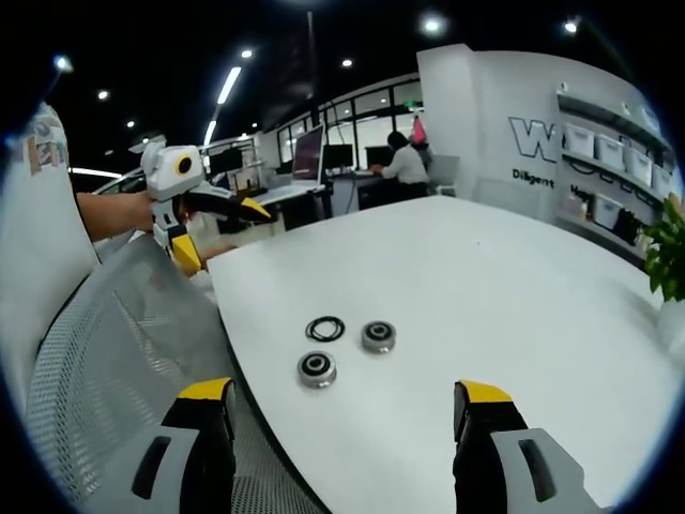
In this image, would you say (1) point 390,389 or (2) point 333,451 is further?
(1) point 390,389

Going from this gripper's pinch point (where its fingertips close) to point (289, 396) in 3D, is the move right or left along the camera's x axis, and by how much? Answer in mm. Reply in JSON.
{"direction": "left", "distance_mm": 63}

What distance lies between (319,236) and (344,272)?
0.769 ft

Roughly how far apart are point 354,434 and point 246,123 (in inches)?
208.76

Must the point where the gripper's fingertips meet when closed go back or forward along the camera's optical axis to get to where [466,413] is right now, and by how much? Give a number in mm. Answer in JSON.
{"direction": "back", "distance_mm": 54}

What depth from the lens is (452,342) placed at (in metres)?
0.258

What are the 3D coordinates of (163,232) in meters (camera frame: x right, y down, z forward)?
(-0.227, -0.048, 0.213)

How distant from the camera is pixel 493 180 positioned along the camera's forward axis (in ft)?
3.244

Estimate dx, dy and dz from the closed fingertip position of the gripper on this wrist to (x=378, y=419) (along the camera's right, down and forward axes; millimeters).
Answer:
(27, 78, 55)

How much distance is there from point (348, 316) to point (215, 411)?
26.0 centimetres

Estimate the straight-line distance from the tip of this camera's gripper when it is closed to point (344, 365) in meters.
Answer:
0.128

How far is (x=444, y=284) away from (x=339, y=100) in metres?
4.405

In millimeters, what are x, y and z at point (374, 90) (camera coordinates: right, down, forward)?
(481, -3045, 2898)

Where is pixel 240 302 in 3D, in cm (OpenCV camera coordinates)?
(-18.6, 5.5, 36.9)

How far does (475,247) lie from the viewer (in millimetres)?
506

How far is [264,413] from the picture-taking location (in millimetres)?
188

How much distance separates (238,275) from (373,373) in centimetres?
36.9

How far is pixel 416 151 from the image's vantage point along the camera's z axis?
213.6 centimetres

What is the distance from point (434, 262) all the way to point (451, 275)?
0.059 meters

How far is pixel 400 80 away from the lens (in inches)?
95.36

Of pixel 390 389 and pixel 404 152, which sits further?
pixel 404 152

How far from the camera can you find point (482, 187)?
1053mm

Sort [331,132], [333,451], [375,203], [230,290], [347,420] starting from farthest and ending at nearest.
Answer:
[331,132] → [375,203] → [230,290] → [347,420] → [333,451]

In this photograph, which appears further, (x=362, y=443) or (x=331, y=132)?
(x=331, y=132)

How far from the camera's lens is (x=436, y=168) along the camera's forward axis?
216.2 centimetres

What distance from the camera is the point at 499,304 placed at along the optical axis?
1.011ft

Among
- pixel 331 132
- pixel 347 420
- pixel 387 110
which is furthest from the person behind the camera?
pixel 331 132
